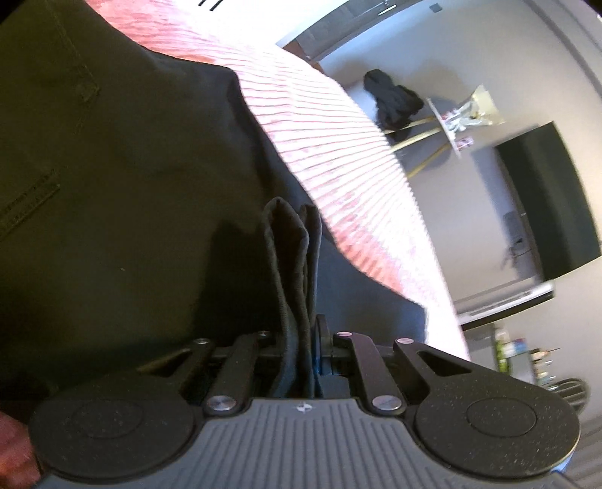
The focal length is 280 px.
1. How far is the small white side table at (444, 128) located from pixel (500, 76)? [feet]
3.0 feet
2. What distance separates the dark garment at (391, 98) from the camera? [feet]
5.7 feet
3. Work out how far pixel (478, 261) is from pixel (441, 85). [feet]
4.6 feet
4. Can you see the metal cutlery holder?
nope
